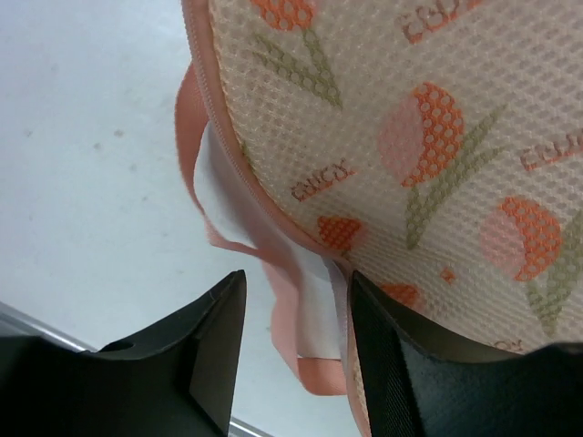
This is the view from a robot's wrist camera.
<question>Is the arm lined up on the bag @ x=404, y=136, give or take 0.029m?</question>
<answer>no</answer>
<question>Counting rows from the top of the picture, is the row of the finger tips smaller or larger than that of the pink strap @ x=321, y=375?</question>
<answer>smaller</answer>
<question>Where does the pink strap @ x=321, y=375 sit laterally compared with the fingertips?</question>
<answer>right by 0.014m</answer>
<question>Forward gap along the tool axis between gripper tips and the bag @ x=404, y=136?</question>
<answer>about 0.011m</answer>
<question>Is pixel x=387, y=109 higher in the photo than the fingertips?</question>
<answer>yes</answer>
